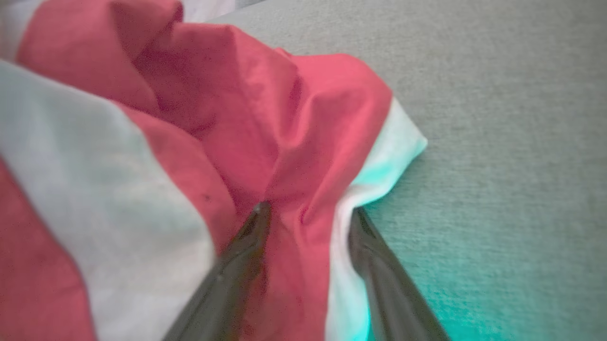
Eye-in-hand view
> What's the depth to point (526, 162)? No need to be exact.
The camera is 9 centimeters from point (526, 162).
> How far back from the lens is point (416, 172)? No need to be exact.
Roughly 10 centimeters.
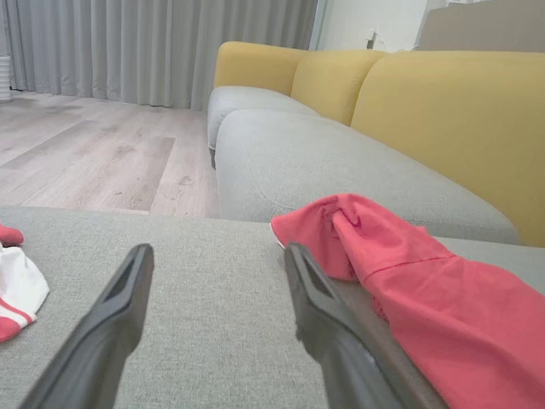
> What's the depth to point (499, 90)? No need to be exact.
The camera is 92 centimeters from point (499, 90).
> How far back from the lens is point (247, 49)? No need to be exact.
Roughly 268 centimeters.
